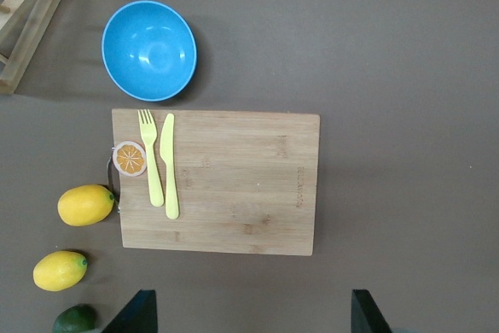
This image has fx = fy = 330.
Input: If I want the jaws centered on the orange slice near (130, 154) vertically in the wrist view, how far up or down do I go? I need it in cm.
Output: 5.7 cm up
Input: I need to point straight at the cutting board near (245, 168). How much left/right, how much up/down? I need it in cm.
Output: 4.0 cm left / 3.4 cm up
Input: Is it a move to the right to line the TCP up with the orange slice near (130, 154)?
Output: no
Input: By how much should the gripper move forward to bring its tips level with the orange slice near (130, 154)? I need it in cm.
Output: 38.0 cm
